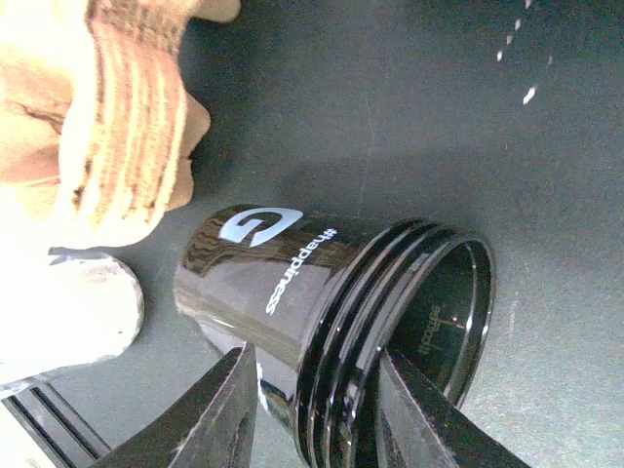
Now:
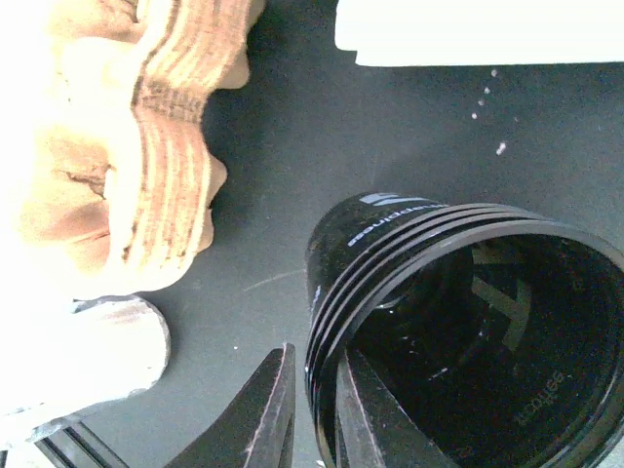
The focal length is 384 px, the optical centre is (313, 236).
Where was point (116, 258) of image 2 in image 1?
[65, 202]
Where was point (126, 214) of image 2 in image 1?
[78, 151]
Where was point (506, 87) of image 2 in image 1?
[543, 19]
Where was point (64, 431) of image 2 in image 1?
[32, 391]
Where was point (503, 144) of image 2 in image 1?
[532, 91]
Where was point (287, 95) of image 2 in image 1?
[281, 30]
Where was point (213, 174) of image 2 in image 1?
[190, 116]
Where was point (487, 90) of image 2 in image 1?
[518, 23]
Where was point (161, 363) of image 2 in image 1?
[132, 328]
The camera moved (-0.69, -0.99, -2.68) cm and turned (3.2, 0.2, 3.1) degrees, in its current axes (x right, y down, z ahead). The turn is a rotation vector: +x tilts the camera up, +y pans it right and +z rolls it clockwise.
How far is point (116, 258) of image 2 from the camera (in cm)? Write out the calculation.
Match in image 1: (65, 202)
Lens distortion: small
With the camera's turn undone = (65, 202) rotated by (-3.2, -0.2, -3.1) degrees = (63, 237)
Shift in x = 63 − 116 = -53 px
Pixels from centre = 63 − 313 = -250 px
Depth = (focal length × move right − pixels from centre × move ahead) ÷ shift = (384 × (-0.69) − (-250) × (-2.68)) ÷ (-53) = (-264.96 − 670) ÷ (-53) = -934.96 ÷ (-53) = 17.6 cm
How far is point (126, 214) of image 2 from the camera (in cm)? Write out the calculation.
Match in image 1: (78, 151)
Lens distortion: small
With the camera's turn undone = (78, 151) rotated by (-3.2, -0.2, -3.1) degrees = (75, 186)
Shift in x = 75 − 126 = -51 px
Pixels from centre = 75 − 313 = -238 px
Depth = (focal length × move right − pixels from centre × move ahead) ÷ shift = (384 × (-0.69) − (-238) × (-2.68)) ÷ (-51) = (-264.96 − 637.84) ÷ (-51) = -902.8 ÷ (-51) = 17.7 cm
